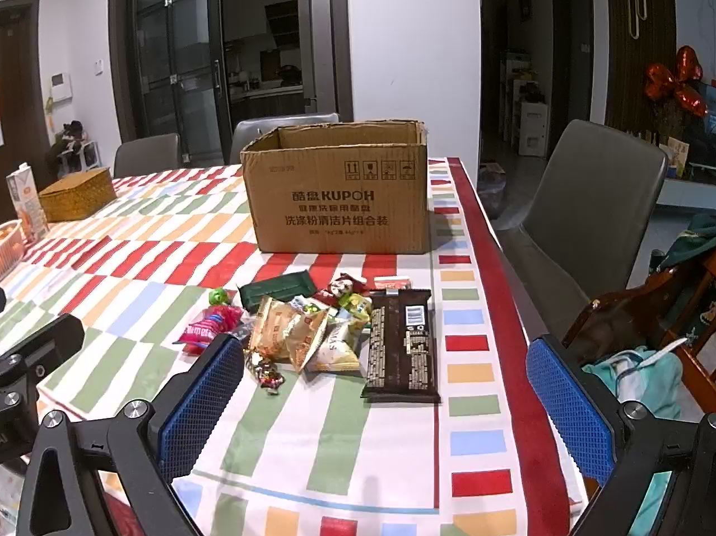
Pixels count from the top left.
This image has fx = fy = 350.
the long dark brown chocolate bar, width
About 5.6 centimeters.
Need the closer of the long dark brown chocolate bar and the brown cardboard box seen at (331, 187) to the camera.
The long dark brown chocolate bar.
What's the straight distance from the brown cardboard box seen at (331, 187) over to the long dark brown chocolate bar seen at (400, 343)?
About 20.4 centimeters.
